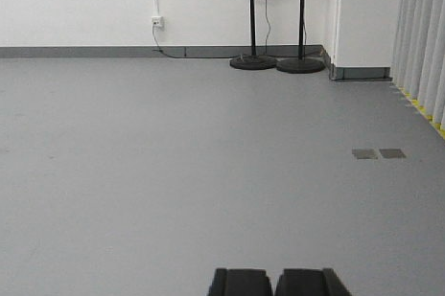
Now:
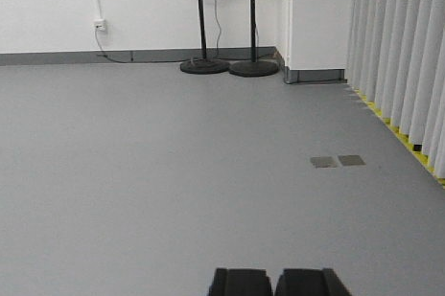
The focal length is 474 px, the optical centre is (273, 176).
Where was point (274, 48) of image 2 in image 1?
[321, 46]
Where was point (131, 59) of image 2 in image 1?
[185, 55]
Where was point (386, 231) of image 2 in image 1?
[423, 219]
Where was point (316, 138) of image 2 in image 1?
[359, 132]
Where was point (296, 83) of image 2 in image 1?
[341, 80]
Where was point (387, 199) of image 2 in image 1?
[425, 190]
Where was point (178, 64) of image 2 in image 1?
[228, 60]
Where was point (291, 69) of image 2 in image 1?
[336, 66]
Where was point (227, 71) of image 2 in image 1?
[274, 67]
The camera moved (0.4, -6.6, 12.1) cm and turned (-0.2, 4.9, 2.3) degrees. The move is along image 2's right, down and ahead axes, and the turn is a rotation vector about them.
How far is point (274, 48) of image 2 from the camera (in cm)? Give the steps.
In image 1: (321, 46)
Lens distortion: small
With the camera's turn undone = (321, 46) rotated by (0.2, -4.9, -2.3) degrees = (275, 44)
Disparity in y = 44 − 48 = -4 px, too small to triangulate
Estimated depth ≈ 411.2 cm
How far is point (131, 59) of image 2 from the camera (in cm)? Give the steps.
In image 1: (185, 55)
Lens distortion: small
With the camera's turn undone = (185, 55) rotated by (0.2, -4.9, -2.3) degrees = (137, 55)
Disparity in x = 137 − 131 = 6 px, too small to triangulate
Estimated depth ≈ 407.2 cm
